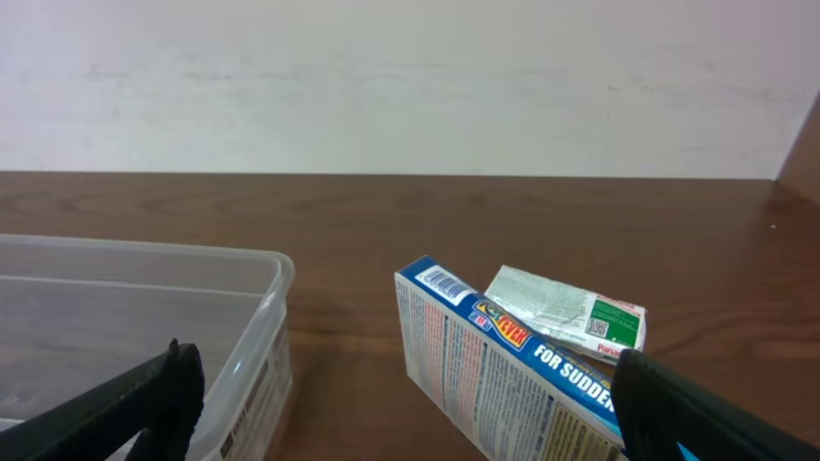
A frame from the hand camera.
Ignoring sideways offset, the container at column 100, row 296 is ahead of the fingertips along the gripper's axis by 18.2 cm.
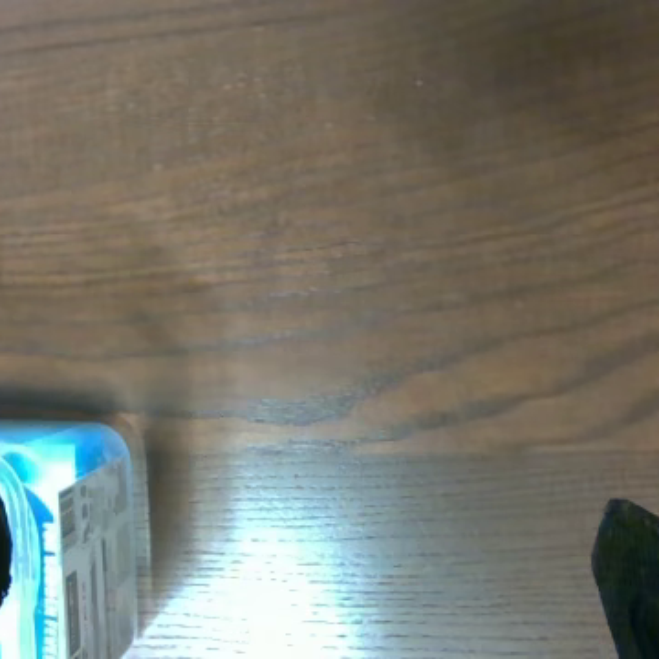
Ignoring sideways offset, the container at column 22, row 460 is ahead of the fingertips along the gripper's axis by 10.7 cm.
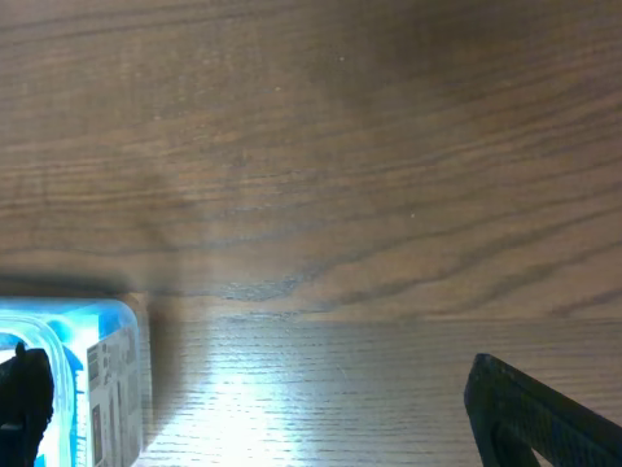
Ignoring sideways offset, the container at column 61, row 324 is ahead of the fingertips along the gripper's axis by 10.8 cm.
